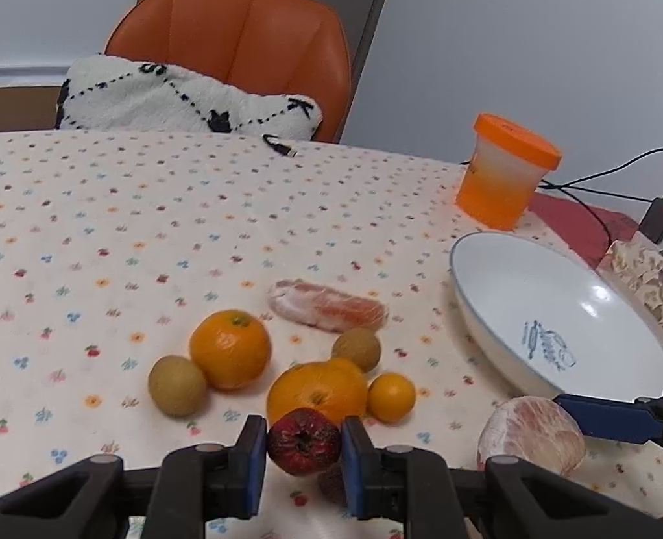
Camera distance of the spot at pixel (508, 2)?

About 45.9 in

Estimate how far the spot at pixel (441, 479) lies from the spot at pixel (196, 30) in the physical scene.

About 37.8 in

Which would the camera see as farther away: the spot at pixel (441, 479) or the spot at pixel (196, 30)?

The spot at pixel (196, 30)

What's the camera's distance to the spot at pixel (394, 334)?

About 11.9 in

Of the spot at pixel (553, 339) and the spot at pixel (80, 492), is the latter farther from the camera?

No

